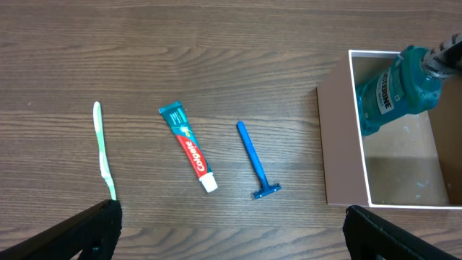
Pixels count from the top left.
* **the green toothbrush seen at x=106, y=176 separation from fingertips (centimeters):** 28.8
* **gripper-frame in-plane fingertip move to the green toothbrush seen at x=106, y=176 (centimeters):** left: 17.4; down: 12.7
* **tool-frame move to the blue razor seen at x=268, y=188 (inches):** right: 2.1; down: 5.7; forward: 7.4
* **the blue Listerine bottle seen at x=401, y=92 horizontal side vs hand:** right
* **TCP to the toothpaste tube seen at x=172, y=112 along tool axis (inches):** 10.1
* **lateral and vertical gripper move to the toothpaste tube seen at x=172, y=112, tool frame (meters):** left: 0.089; down: 0.058
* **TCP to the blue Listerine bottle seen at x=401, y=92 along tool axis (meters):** 0.178
